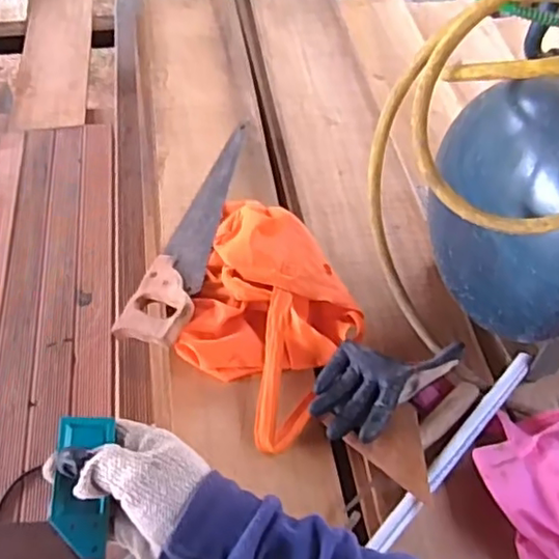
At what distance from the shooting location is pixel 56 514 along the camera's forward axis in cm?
43.6

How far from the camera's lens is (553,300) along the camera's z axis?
622 millimetres

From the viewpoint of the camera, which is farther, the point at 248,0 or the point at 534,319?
the point at 248,0

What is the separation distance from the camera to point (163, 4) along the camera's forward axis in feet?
4.442

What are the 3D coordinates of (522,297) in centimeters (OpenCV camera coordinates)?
(24.9, 1.8, 64.3)

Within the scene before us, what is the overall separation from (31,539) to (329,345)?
0.444 metres

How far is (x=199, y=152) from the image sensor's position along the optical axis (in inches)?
41.91

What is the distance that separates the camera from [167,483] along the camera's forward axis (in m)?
0.424

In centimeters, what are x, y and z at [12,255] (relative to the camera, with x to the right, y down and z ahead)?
(-55.0, -4.9, 128.9)

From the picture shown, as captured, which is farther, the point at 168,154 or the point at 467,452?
the point at 168,154

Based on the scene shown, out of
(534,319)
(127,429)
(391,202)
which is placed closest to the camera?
(127,429)

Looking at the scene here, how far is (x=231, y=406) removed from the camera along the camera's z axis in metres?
0.776

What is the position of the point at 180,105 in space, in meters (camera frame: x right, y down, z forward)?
(-0.181, -0.319, 1.149)

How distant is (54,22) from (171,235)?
4.445 feet

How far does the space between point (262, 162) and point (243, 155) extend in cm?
3.7

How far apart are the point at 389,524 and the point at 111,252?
0.845 meters

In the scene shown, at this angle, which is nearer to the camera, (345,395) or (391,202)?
(345,395)

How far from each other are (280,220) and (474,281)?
0.284 meters

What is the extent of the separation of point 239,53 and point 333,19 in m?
0.229

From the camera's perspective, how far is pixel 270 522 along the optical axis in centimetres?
42.4

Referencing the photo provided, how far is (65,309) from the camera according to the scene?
1.208 metres

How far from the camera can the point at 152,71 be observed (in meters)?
1.208

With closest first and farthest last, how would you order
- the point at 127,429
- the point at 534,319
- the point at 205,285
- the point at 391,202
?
1. the point at 127,429
2. the point at 534,319
3. the point at 205,285
4. the point at 391,202
